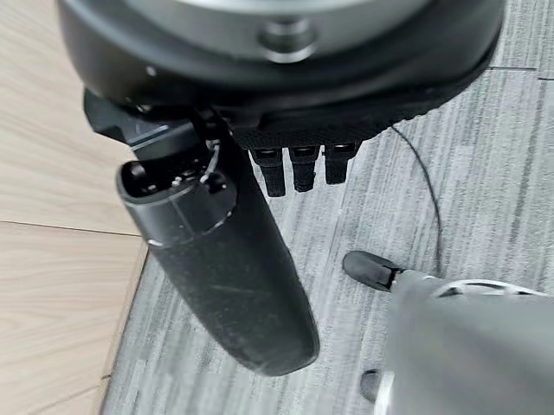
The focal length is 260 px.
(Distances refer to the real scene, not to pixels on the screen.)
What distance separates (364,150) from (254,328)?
62.1 cm

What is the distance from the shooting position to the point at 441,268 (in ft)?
1.770

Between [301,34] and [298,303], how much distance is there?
0.229 ft

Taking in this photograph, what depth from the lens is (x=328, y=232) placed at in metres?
0.624

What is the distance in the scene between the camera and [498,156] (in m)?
0.538

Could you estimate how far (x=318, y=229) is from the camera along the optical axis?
0.633m

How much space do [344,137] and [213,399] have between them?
0.771 meters

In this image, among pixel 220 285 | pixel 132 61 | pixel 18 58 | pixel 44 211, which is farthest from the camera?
pixel 44 211

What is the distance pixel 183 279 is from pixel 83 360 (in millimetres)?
822

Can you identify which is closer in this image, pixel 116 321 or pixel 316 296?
pixel 316 296

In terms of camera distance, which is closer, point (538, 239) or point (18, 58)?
point (18, 58)

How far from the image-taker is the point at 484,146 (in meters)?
0.549

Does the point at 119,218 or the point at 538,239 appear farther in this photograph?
the point at 119,218

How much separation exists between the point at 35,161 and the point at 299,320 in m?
0.586

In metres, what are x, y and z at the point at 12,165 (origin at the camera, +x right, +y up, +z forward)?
(-0.438, 0.085, 0.434)

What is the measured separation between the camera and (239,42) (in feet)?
0.144

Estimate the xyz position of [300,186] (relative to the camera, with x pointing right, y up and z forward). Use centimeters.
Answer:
(1.4, 1.7, 15.0)

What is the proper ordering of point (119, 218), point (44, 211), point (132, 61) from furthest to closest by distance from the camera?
point (119, 218) > point (44, 211) > point (132, 61)

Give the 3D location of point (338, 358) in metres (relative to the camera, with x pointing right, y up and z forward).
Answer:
(0.138, -0.315, 0.585)

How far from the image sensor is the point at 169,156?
62 mm

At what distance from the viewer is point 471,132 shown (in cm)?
56.1

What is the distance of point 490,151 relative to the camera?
0.544 metres

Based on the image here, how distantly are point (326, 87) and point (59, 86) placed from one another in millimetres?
612
